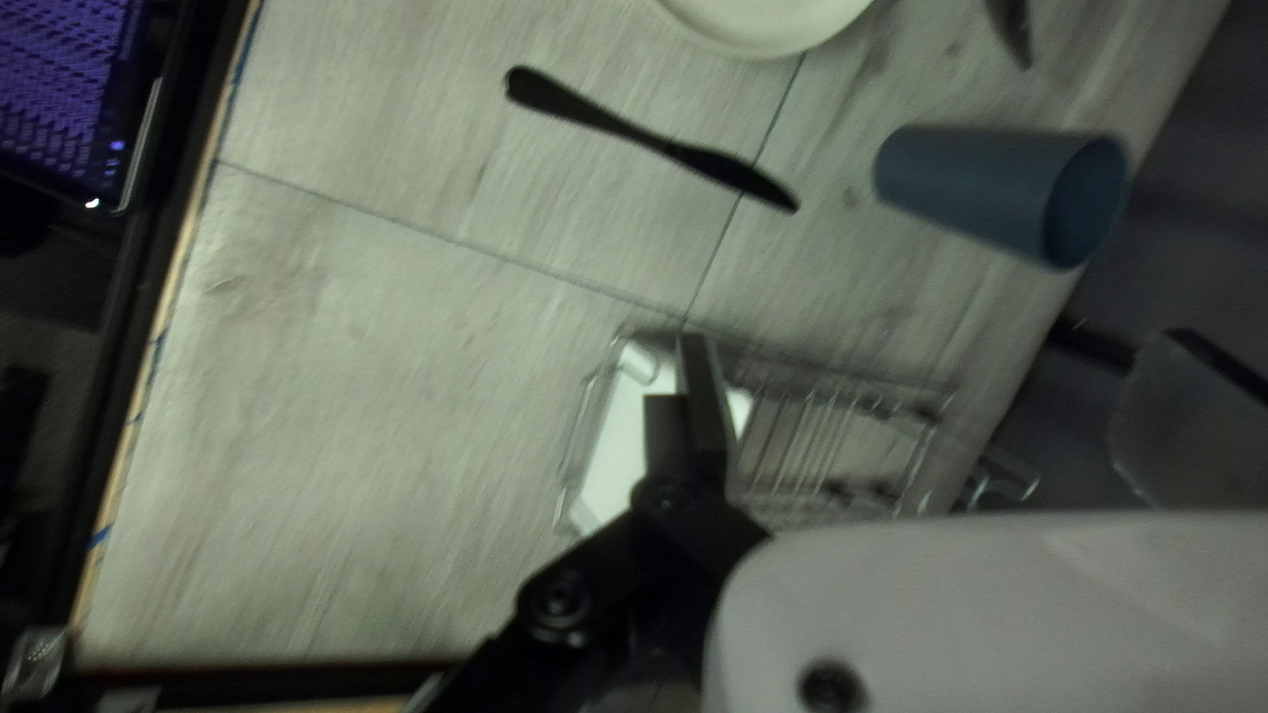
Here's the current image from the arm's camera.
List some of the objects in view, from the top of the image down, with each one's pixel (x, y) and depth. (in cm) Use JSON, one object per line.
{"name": "computer monitor", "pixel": [80, 82], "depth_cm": 30.8}
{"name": "dark metal utensil", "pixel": [529, 88], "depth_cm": 40.2}
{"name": "blue cup", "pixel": [1053, 200], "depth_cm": 50.0}
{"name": "wire dish rack", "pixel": [818, 445], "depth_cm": 65.0}

